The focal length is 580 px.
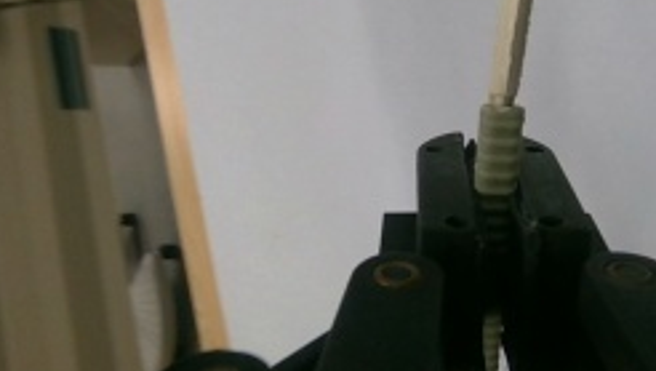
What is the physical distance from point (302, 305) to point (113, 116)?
2.044 m

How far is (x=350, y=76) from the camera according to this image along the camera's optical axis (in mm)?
330

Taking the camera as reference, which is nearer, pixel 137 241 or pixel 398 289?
pixel 398 289

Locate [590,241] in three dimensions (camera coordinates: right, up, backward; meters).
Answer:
(0.037, -0.008, -0.077)

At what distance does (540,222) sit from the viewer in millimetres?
80

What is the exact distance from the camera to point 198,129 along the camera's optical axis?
19.00 inches

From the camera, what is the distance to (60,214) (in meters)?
1.420

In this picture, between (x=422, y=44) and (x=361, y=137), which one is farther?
(x=361, y=137)

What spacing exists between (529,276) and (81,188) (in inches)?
59.32

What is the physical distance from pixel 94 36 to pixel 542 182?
1962mm

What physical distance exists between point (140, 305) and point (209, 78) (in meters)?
1.588

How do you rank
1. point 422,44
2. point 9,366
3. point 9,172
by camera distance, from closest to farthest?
point 422,44 → point 9,366 → point 9,172

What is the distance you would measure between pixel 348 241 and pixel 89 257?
1.222 m

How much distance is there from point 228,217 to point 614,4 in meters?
0.326

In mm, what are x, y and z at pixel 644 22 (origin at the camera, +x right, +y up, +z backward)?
(117, 60, -196)

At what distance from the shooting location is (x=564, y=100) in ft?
0.745

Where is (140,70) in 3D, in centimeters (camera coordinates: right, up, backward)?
(-61.7, 38.8, -204.2)

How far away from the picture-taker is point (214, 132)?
0.463m

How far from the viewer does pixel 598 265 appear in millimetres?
71

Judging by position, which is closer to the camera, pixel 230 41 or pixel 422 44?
pixel 422 44

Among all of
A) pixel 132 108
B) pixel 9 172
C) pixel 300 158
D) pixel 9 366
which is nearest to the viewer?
pixel 300 158

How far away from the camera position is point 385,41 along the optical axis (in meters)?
0.305

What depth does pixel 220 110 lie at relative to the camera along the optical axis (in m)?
0.452
